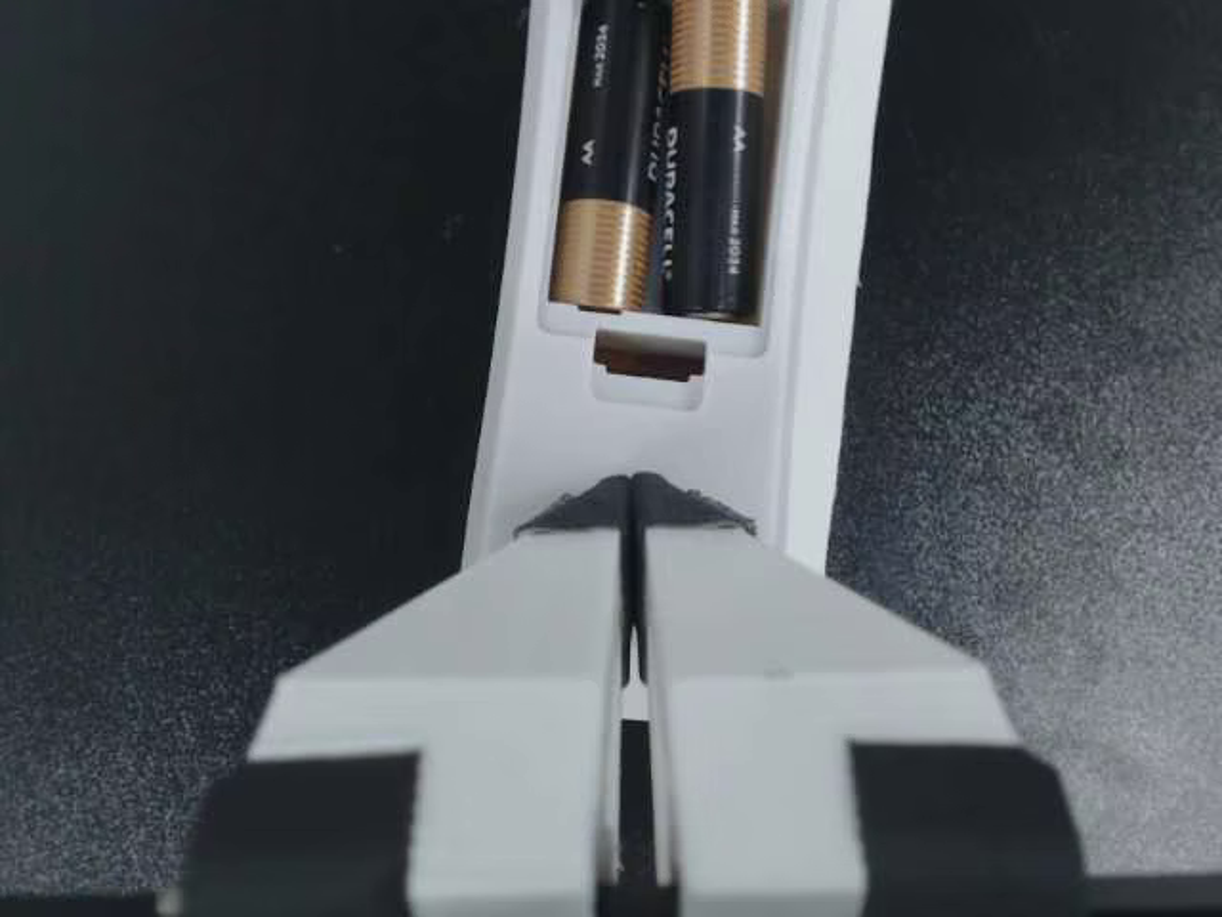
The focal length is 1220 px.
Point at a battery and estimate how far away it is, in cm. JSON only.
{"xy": [613, 153], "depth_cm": 17.6}
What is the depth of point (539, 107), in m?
0.18
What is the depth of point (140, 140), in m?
0.20
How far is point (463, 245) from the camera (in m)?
0.20
